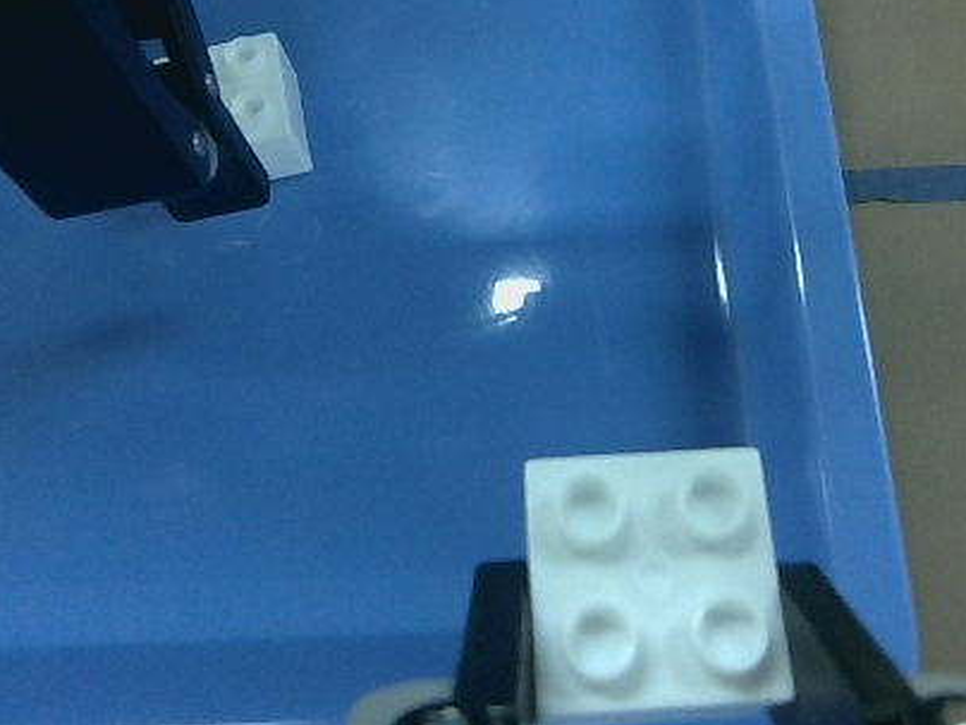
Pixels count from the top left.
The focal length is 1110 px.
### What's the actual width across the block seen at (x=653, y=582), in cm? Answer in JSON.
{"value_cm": 3.2}

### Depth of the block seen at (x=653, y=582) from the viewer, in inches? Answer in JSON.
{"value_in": 5.6}

